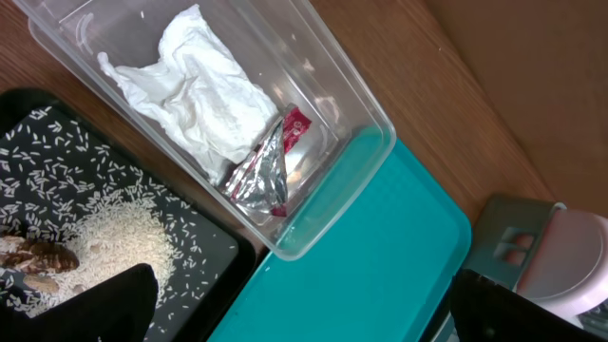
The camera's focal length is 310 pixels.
**Question:** What's the distance to the surface at (101, 273) from the camera position? Tell me briefly.
**Answer:** 30.7 centimetres, roughly.

**Question:** Distance from the surface at (340, 327) to the surface at (101, 273)? Tell me briefly.
**Answer:** The distance is about 31.0 centimetres.

**Question:** What's the straight distance from the surface at (342, 287) over to the surface at (449, 127)? Tell me briefly.
**Answer:** 31.9 centimetres or so.

**Question:** Estimate the distance from the camera to the surface at (408, 50). Tell me briefly.
**Answer:** Roughly 47.7 centimetres from the viewpoint.

**Question:** The surface at (236, 147) — depth? Tell me briefly.
**Answer:** 33.0 centimetres from the camera.

